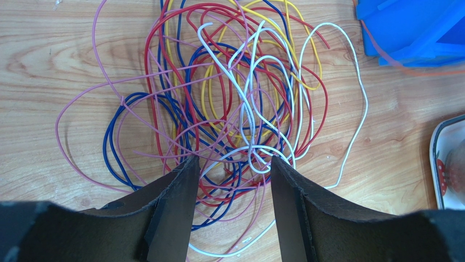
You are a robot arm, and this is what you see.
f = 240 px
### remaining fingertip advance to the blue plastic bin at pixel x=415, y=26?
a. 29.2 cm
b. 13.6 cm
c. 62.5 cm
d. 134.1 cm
b.

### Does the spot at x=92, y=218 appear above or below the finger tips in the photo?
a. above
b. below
b.

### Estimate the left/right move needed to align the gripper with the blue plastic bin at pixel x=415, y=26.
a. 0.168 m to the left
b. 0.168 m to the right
b.

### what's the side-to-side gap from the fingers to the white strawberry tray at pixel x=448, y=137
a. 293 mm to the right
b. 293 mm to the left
a.

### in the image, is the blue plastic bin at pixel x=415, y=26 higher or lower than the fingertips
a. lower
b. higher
b.

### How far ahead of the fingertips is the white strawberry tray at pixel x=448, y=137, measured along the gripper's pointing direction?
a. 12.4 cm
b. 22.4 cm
a.

